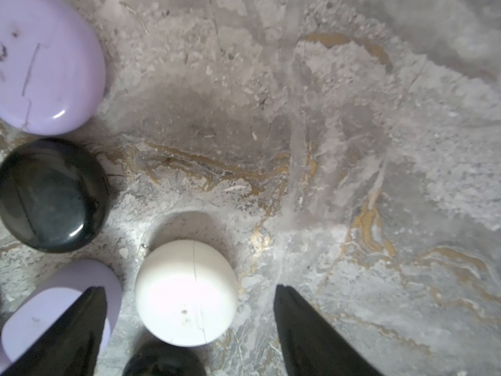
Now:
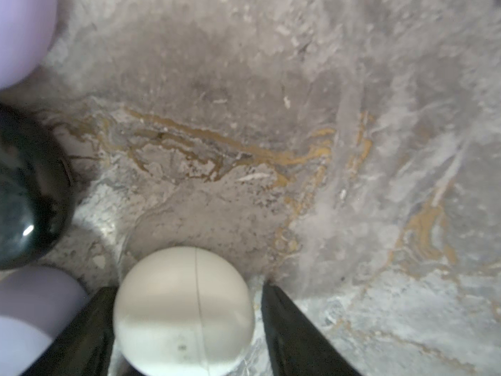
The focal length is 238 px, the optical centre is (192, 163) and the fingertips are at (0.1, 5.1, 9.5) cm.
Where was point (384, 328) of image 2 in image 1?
[347, 310]
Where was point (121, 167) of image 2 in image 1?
[142, 182]
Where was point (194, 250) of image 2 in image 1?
[192, 242]
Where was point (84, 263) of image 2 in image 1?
[112, 254]
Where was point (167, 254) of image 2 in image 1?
[173, 245]
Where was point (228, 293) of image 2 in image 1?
[219, 276]
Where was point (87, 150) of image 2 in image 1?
[118, 170]
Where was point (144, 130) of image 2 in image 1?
[158, 156]
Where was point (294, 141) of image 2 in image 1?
[262, 163]
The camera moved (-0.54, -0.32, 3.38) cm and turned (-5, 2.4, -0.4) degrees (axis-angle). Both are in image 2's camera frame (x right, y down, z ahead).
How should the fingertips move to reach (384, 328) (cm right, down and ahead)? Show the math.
Same point in image 1: (347, 310)
Lens distortion: small
Corrected for the turn = (347, 310) rotated by (5, -2.4, 0.4) degrees = (325, 280)
Disparity in x = 325 − 384 = -59 px
Pixels from centre = 325 − 192 = 133 px
Depth = (focal length × move right − pixels from centre × move ahead) ÷ disparity = (238 × (-0.54) − 133 × 3.38) ÷ (-59) = (-128.52 − 449.54) ÷ (-59) = -578.06 ÷ (-59) = 9.8 cm
Right of the camera ≈ 8.0 cm
Down from the camera ≈ 6.4 cm
From the fingertips = (right, down, depth) − fingertips = (8.0, 6.4, 9.8) − (0.1, 5.1, 9.5) = (7.9, 1.3, 0.3) cm
Would closing now pinch that exact spot? no
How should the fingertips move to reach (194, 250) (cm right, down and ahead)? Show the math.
Same point in image 1: (192, 242)
Lens distortion: small
Corrected for the turn = (192, 242) rotated by (5, -2.4, 0.4) degrees = (182, 220)
Disparity in y = 220 − 250 = -30 px
Pixels from centre = 220 − 163 = 57 px
Depth = (focal length × move down − pixels from centre × move ahead) ÷ disparity = (238 × (-0.32) − 57 × 3.38) ÷ (-30) = (-76.16 − 192.66) ÷ (-30) = -268.82 ÷ (-30) = 9.0 cm
Right of the camera ≈ 0.1 cm
Down from the camera ≈ 3.1 cm
From the fingertips = (right, down, depth) − fingertips = (0.1, 3.1, 9.0) − (0.1, 5.1, 9.5) = (0.0, -2.0, -0.5) cm
Would closing now pinch that exact spot? no
